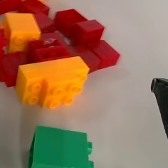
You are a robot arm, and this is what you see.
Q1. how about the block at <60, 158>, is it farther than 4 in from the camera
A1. Yes.

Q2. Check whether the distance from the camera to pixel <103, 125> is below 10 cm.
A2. No.

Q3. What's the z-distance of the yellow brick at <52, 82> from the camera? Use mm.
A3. 230

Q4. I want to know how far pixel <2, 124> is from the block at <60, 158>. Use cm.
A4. 6.6

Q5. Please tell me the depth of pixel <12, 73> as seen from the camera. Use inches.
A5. 9.7

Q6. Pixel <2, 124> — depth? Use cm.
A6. 22.1

